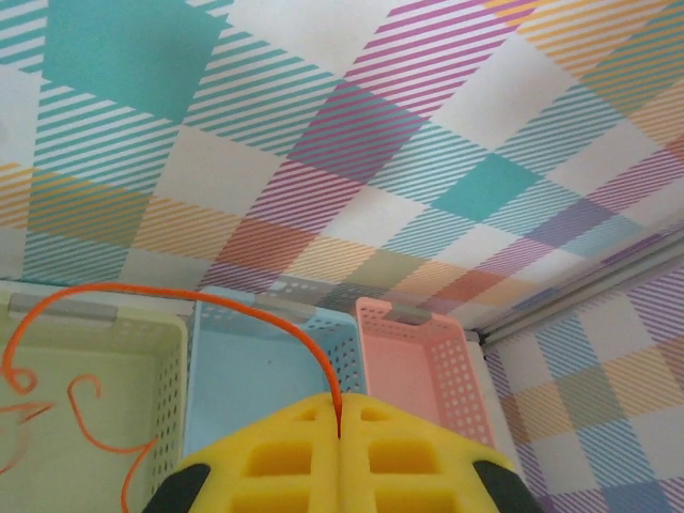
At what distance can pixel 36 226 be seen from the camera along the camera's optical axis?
0.375 metres

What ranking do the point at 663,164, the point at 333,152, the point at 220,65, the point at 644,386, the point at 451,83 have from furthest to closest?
1. the point at 644,386
2. the point at 663,164
3. the point at 333,152
4. the point at 451,83
5. the point at 220,65

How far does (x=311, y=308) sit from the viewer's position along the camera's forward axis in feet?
1.672

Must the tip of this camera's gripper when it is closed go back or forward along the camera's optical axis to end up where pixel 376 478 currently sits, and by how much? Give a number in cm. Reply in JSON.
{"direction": "back", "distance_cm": 3.3}

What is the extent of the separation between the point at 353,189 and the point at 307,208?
5.1 cm

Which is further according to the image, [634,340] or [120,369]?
[634,340]

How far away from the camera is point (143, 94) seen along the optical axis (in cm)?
28.4

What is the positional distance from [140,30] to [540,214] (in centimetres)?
45.7

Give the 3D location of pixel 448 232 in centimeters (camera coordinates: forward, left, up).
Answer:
(50.8, -13.6, 3.1)

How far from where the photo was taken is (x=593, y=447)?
68.1 cm

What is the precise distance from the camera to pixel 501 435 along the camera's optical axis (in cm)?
71.1

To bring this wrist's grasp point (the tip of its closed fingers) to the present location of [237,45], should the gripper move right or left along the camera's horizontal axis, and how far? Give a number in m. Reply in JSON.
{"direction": "left", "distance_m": 0.063}

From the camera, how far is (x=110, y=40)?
0.820ft

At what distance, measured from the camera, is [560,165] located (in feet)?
1.412

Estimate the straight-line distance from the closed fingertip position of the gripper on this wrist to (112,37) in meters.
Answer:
0.265

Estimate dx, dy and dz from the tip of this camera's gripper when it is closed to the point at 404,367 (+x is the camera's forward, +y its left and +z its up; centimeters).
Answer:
(56.4, -10.7, -13.6)

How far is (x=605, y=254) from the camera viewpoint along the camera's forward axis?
0.647 meters

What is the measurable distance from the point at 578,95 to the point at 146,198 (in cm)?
38.3

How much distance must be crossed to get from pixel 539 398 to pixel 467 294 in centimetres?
26.6

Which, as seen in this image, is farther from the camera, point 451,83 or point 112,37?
point 451,83

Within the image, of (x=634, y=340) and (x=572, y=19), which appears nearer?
(x=572, y=19)

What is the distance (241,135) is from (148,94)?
0.235 ft

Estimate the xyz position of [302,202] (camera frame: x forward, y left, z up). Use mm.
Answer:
(412, 32, 54)

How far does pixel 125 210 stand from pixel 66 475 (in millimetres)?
239

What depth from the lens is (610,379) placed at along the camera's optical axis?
677 millimetres

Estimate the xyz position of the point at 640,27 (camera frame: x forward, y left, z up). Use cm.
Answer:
(30.3, -22.2, 16.8)

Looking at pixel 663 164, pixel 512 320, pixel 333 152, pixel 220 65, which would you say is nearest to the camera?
pixel 220 65
